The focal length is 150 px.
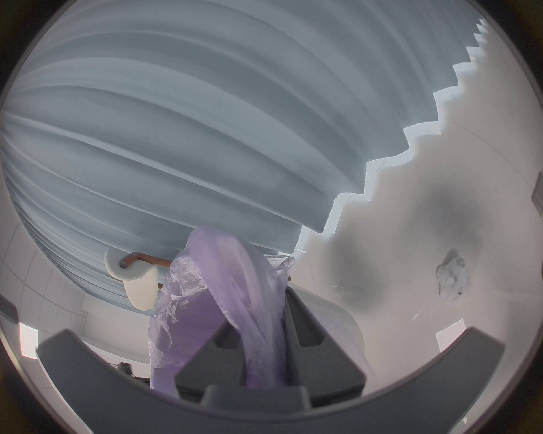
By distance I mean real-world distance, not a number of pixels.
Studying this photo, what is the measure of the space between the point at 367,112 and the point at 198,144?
0.464 meters

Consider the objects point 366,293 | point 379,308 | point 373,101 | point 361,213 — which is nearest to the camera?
point 373,101

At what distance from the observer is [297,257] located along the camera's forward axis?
28.30 inches

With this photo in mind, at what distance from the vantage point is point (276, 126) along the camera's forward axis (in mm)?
303

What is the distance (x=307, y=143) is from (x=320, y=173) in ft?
0.504

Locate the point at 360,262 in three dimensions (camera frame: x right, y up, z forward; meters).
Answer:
(0.304, -0.151, 0.438)

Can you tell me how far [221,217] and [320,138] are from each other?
423 mm

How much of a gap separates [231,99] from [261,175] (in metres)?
0.229

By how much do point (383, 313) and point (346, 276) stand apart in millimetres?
175

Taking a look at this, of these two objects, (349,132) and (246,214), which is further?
(246,214)

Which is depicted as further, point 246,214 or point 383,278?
point 246,214

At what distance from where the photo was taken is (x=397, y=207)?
0.376 metres

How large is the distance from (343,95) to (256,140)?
26.1 centimetres

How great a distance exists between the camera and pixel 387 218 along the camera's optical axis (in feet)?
1.315

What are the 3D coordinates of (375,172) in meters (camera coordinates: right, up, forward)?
(0.403, 0.174, 0.475)

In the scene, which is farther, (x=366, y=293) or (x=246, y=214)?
(x=246, y=214)

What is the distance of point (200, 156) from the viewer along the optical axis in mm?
351

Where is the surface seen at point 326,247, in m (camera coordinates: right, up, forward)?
(0.234, -0.124, 0.585)

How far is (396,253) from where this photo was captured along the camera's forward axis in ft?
1.127

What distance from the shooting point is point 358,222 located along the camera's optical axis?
1.615ft

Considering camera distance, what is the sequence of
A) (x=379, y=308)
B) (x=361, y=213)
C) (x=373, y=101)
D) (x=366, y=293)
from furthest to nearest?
(x=361, y=213), (x=366, y=293), (x=379, y=308), (x=373, y=101)

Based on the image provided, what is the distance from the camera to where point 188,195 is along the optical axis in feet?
1.548

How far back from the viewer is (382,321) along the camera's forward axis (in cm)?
30.1
